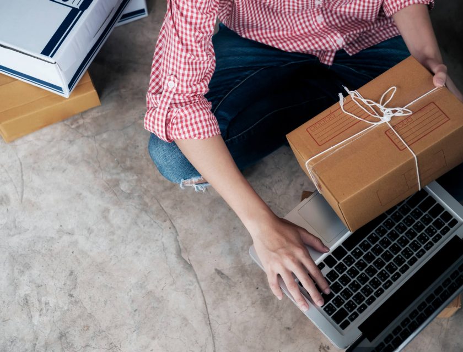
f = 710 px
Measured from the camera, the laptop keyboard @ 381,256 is 108.6cm away.
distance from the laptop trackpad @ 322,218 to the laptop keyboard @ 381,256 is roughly 10.6cm
